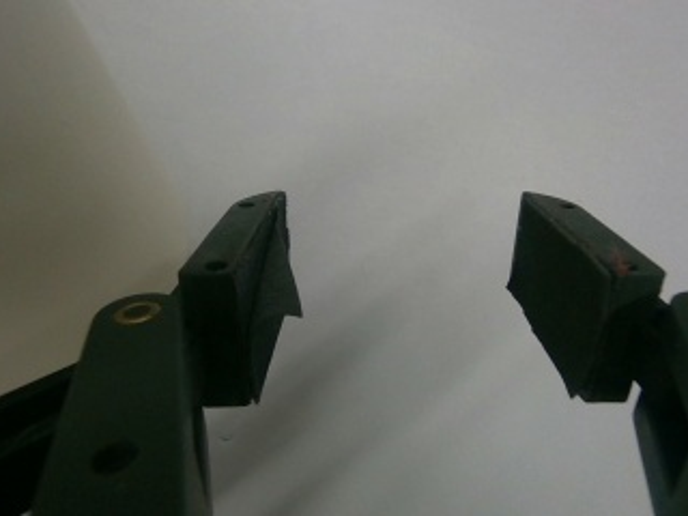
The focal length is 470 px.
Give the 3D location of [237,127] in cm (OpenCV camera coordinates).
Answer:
(-3.8, -4.7, 17.1)

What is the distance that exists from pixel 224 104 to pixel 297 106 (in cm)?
2.6

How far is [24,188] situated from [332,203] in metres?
0.099

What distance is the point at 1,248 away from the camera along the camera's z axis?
152mm

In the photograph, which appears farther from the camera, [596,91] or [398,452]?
[596,91]

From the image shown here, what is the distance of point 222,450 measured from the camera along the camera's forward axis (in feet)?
0.457

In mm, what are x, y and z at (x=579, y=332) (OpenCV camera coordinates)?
(44, 14, 83)

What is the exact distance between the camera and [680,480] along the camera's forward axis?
0.187ft

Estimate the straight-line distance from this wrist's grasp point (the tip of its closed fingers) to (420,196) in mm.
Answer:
66

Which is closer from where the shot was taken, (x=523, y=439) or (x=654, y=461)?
(x=654, y=461)

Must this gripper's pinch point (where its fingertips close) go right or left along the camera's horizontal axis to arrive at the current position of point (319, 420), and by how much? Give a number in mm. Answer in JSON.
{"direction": "left", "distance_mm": 20}

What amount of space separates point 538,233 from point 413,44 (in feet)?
0.406

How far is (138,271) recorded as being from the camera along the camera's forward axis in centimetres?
15.3

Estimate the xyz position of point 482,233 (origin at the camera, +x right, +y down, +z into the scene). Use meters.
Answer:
(0.051, -0.009, 0.166)

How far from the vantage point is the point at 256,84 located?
0.177m

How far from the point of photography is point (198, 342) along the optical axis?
0.081 m

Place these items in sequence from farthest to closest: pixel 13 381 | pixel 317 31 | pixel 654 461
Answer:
pixel 317 31 → pixel 13 381 → pixel 654 461

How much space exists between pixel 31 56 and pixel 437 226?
15.6 cm

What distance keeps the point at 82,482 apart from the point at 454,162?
15.4cm

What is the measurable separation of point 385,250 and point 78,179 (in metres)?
0.105

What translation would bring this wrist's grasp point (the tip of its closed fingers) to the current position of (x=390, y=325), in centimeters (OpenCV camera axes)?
(0.3, 2.7, 4.7)

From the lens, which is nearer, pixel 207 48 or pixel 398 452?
pixel 398 452

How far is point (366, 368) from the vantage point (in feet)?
0.488

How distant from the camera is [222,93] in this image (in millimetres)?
175

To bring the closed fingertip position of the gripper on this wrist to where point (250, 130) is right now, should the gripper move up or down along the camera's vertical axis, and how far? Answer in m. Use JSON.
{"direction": "up", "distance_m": 0.042}

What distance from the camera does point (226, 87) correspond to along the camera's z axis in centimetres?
17.6

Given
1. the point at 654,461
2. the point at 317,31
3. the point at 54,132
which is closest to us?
the point at 654,461
